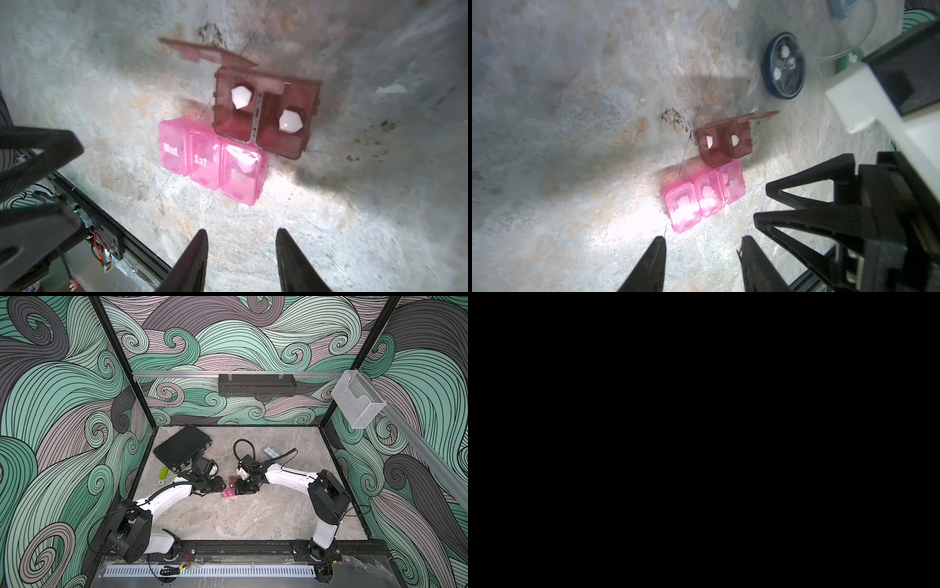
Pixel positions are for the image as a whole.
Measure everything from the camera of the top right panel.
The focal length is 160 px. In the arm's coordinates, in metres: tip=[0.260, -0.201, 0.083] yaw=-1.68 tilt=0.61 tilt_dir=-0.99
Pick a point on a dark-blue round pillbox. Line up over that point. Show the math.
Dark-blue round pillbox: at (784, 68)
Where the gripper would land: (669, 199)
Gap right in the picture ≈ 0.153 m
Gap up in the picture ≈ 0.134 m
Picture right, in the arm's axes = (cos(yaw), sin(yaw)) = (cos(-1.68), sin(-1.68)) = (-0.109, -0.994)
Picture up, in the arm's axes = (-sin(yaw), cos(yaw)) = (0.994, -0.109)
Move = gap right × picture right + gap up × picture up = 0.153 × (-0.109, -0.994) + 0.134 × (0.994, -0.109) = (0.117, -0.167) m
Goal = tip + move = (0.260, -0.201) + (0.117, -0.167) = (0.377, -0.368) m
Distance to move = √(0.117² + (-0.167)²) = 0.204 m
Already lined up (within 0.02 m)? 0.204 ≥ 0.02, so no
